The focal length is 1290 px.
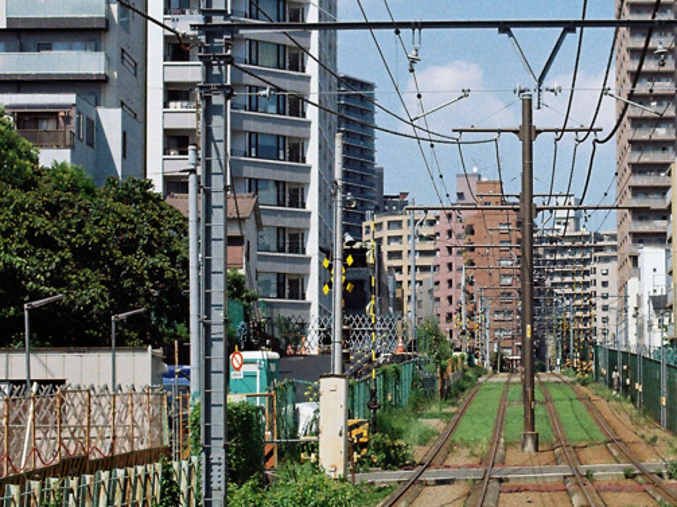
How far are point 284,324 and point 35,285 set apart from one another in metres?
30.8

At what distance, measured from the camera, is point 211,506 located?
52.2ft

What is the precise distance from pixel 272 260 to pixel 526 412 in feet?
143

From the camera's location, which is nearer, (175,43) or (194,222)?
(194,222)

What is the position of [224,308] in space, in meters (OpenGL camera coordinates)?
(-1.32, -0.64, -15.31)

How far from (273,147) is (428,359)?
2193 cm

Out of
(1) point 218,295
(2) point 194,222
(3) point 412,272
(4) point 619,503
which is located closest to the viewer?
(1) point 218,295

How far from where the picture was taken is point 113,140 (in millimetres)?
68682

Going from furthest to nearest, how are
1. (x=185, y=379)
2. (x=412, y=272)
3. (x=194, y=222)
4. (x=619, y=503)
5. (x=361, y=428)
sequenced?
(x=412, y=272), (x=185, y=379), (x=361, y=428), (x=619, y=503), (x=194, y=222)

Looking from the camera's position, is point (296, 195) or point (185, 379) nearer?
point (185, 379)

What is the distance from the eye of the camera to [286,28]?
16673mm

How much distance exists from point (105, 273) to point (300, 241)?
32138 mm

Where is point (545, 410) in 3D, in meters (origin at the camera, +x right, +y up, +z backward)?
(8.14, -6.20, -50.30)

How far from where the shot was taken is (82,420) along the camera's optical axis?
24207mm

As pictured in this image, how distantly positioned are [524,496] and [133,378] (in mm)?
17152

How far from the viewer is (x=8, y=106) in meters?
65.5

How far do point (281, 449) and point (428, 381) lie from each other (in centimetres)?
2869

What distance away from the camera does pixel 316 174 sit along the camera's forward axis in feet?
257

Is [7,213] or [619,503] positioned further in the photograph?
[7,213]

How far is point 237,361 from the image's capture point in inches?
1039

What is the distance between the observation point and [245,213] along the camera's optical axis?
65.7 meters

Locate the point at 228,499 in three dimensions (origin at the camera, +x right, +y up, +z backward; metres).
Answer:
(-1.46, -3.29, -17.50)

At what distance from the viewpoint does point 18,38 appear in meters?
70.4
